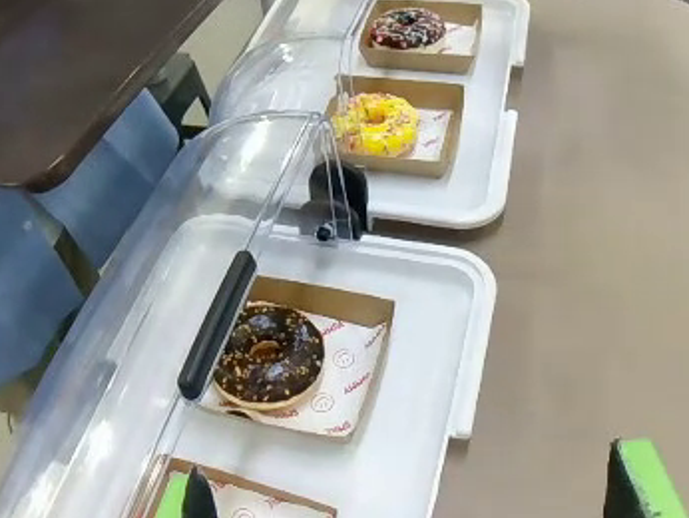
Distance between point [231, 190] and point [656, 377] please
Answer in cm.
Approx. 43.6 cm.
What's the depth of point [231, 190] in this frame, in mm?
Approx. 712 mm.
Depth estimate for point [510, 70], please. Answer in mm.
Approx. 852 mm.
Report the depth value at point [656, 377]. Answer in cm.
Approx. 56.3 cm.
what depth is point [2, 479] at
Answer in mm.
Approx. 493 mm.
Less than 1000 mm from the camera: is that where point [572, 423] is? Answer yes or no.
Yes.
